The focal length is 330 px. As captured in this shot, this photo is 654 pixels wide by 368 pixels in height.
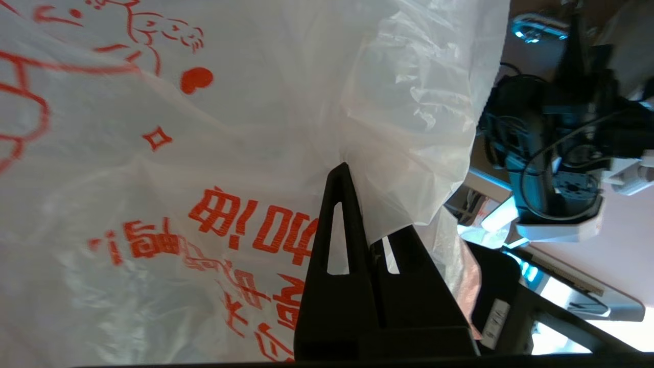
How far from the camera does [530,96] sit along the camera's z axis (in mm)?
423
